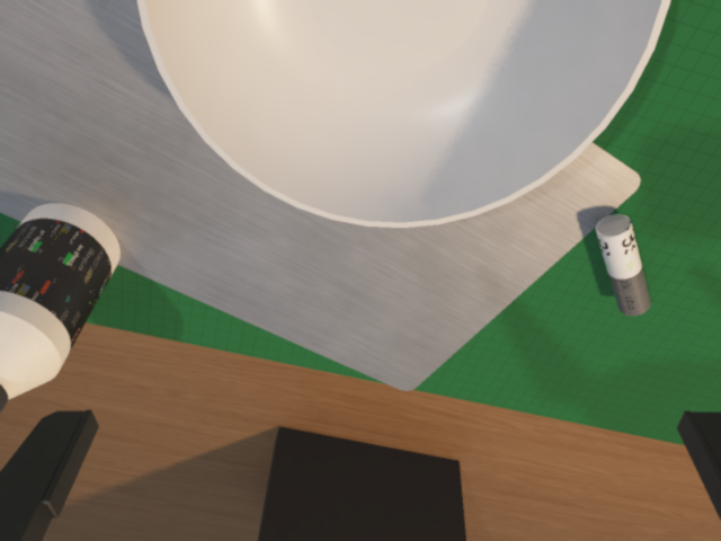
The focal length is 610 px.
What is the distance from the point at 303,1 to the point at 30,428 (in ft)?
6.354

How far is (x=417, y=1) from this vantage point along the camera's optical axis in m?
0.264

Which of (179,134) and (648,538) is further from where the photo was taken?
(648,538)

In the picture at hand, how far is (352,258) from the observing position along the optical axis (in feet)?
1.198

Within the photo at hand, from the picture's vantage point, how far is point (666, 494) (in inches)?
75.20

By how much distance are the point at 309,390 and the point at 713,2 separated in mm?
1489

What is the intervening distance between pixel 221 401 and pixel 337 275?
56.29 inches

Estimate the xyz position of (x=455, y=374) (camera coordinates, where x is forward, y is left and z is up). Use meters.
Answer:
(0.430, -0.067, -0.074)

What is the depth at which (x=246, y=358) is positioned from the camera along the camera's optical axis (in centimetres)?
158.1

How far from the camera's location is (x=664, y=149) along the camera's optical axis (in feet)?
1.016

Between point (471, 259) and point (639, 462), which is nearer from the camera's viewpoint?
point (471, 259)

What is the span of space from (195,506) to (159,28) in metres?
2.126

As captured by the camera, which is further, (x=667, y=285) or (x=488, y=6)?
(x=667, y=285)

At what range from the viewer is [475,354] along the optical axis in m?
0.415

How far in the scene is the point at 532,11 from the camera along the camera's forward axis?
0.260 m

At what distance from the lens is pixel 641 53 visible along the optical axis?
230mm

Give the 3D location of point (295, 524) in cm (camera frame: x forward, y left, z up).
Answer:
(156.0, 16.7, -65.3)
